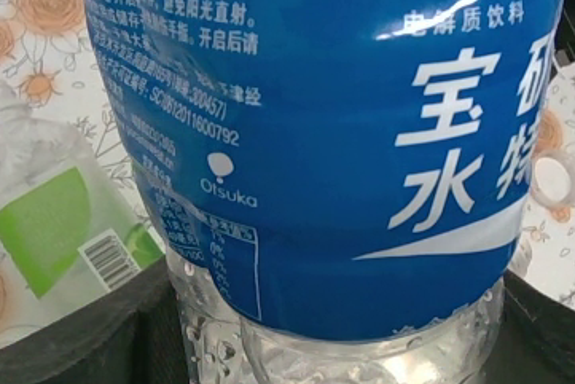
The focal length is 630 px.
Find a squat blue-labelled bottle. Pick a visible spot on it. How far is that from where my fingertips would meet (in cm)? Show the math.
Where the fingertips would meet: pixel (333, 255), depth: about 14.9 cm
Squat blue-labelled bottle: pixel (319, 112), depth: about 6.3 cm
Ahead = object depth - fingertip depth = 6.3 - 14.9 = -8.6 cm
Right of the fingertips: about -0.2 cm
Down from the fingertips: about -2.5 cm
Distance = sqrt(ahead^2 + right^2 + down^2) = sqrt((-8.6)^2 + (-0.2)^2 + (-2.5)^2) = 9.0 cm
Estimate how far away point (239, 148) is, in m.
0.068
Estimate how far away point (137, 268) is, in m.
0.273
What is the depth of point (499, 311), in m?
0.104
